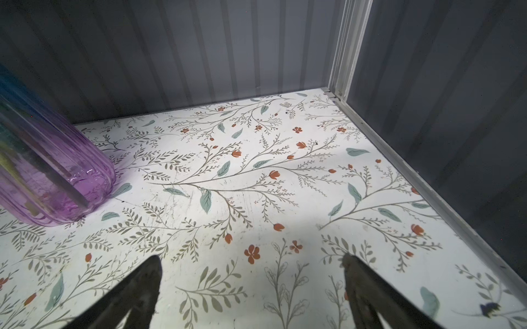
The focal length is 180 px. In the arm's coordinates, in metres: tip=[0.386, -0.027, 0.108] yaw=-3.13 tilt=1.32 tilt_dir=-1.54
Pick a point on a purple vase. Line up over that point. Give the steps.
Purple vase: pixel (57, 174)
Spot straight below the gripper: (258, 313)
Error right in the image ~ -0.215 m
Error up in the image ~ 0.107 m
Image right, in the arm's axes = (cos(yaw), sin(yaw)) = (cos(-3.13), sin(-3.13)) = (-1.000, -0.012)
Image up, in the arm's axes = (-sin(yaw), cos(yaw)) = (0.012, -1.000)
Move = error right * image right + error up * image up = -0.215 * (-1.000, -0.012) + 0.107 * (0.012, -1.000) = (0.216, -0.104) m
Target = tip + move = (0.386, -0.027) + (0.216, -0.104) = (0.602, -0.131) m
Distance to move = sqrt(0.216**2 + (-0.104)**2) = 0.240 m
Lined up to begin with (within 0.02 m)? 0.240 >= 0.02, so no
